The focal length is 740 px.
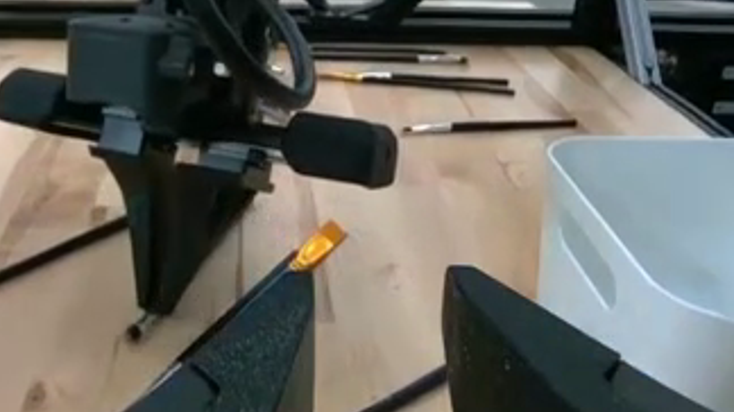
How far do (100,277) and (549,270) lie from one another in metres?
0.216

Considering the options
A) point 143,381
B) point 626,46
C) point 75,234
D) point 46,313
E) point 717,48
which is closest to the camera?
point 143,381

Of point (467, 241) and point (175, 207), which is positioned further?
point (467, 241)

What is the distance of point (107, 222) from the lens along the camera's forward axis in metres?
0.392

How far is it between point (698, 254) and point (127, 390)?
0.958 ft

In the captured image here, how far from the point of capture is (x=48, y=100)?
0.320 meters

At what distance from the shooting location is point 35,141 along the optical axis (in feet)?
1.575

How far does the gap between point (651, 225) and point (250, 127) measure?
0.210 meters

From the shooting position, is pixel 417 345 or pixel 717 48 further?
pixel 717 48

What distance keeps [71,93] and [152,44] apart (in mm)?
47

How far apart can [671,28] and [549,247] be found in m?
0.519

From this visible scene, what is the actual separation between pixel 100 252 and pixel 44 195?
0.076 meters

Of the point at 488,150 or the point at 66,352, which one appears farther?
the point at 488,150

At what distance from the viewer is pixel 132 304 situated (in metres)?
0.341

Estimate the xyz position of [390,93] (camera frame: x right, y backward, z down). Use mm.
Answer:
(18, -603, -92)

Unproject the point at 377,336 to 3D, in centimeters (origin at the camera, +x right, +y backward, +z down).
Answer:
(0.4, -33.7, 5.9)

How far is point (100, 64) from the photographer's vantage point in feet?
0.913

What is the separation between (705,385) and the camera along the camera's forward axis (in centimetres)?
26.5

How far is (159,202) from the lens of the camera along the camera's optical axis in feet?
1.012

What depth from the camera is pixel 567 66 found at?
702 millimetres

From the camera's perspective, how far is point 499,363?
83 mm

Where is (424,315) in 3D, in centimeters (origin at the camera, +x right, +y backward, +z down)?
(2.6, -35.4, 5.2)

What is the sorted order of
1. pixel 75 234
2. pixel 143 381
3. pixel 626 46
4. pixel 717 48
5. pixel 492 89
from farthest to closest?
pixel 717 48
pixel 626 46
pixel 492 89
pixel 75 234
pixel 143 381
